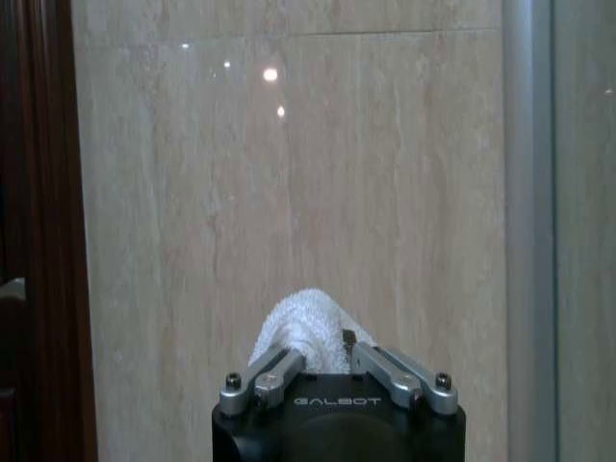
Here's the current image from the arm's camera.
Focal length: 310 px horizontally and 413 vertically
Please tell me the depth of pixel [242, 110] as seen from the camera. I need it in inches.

Estimated at 14.4 in.

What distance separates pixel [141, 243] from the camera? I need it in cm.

About 36.7 cm from the camera.

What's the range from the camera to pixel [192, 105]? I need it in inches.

14.4 in.

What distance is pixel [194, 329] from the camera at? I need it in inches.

That's 14.6 in.

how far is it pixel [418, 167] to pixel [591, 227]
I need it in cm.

Straight line: 19.5 cm.

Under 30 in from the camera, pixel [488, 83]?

Yep.

